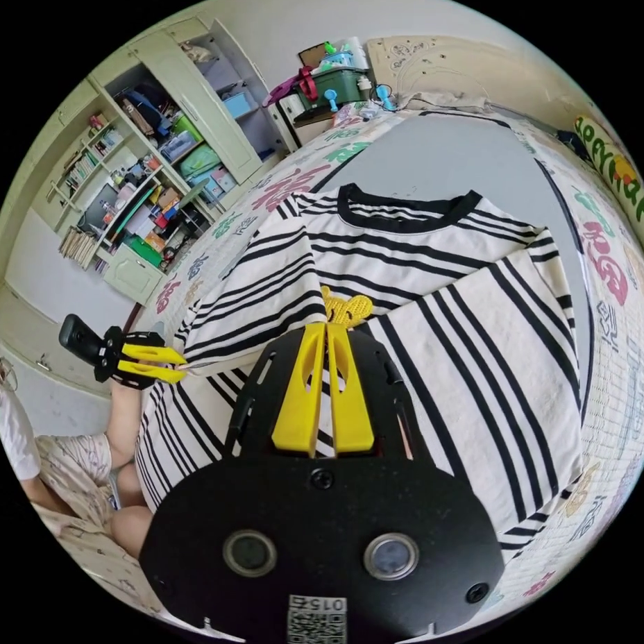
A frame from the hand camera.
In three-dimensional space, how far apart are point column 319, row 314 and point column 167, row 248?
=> approx 108.9 in
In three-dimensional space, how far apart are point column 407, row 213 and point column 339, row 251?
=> approx 4.1 in
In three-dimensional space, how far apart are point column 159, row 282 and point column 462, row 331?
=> approx 96.3 in
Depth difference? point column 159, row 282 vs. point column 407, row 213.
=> Point column 159, row 282 is 56.8 in farther back.
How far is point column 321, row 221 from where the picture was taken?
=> Around 10.9 in.
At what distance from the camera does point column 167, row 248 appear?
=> Depth: 75.6 in.
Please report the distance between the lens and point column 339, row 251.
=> It's 9.1 in away.
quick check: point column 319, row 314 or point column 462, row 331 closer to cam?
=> Point column 462, row 331 is closest.
